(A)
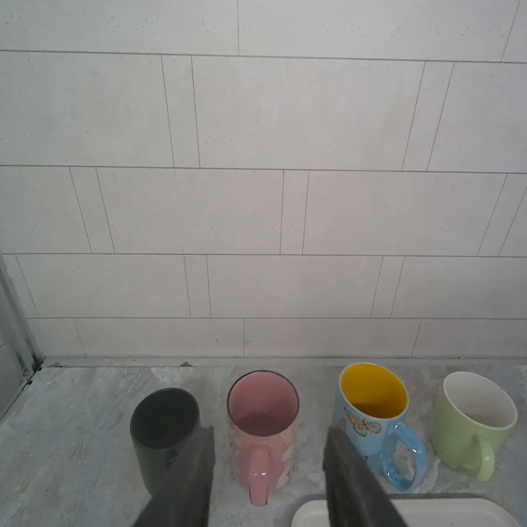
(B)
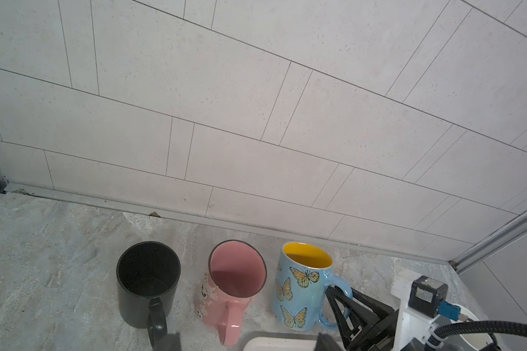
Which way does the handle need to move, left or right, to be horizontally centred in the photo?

right

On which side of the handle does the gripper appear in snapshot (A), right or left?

left

